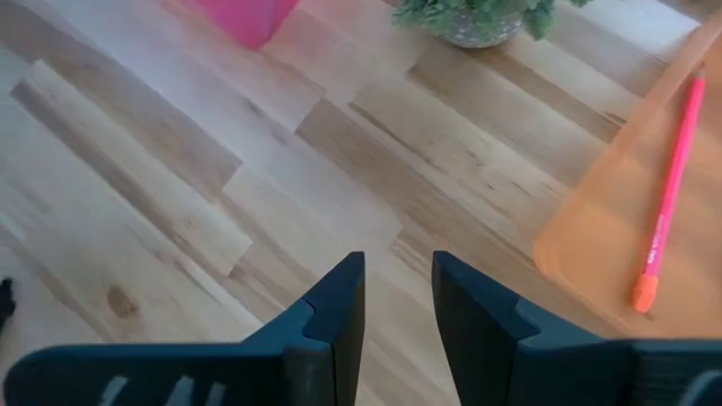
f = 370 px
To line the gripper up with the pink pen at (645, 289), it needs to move 17.8 centimetres right.
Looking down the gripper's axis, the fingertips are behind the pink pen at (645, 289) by 11.5 centimetres.
